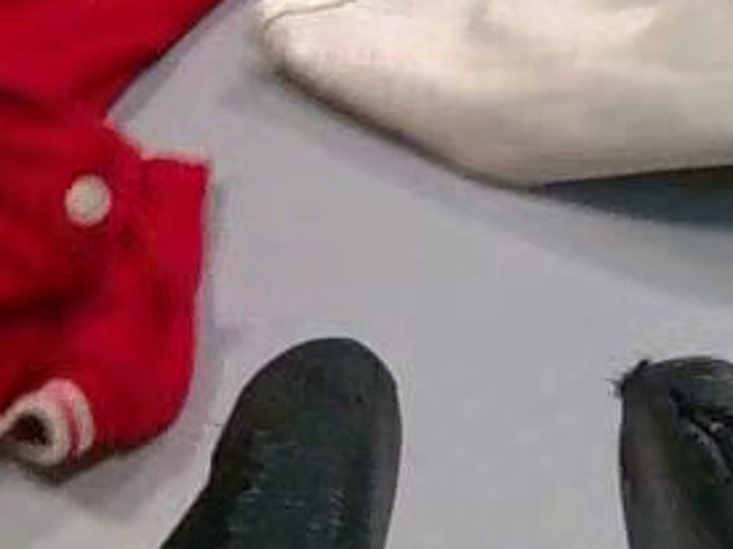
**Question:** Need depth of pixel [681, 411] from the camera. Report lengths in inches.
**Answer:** Roughly 3.2 in.

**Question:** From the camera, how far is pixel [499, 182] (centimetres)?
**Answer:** Roughly 33.9 cm.

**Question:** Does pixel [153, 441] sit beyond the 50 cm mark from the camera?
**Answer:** Nope.

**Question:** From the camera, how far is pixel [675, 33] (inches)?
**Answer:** Roughly 13.9 in.

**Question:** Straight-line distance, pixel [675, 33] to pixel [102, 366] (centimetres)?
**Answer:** Roughly 21.6 cm.

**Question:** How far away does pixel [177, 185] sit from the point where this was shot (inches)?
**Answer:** Roughly 13.7 in.

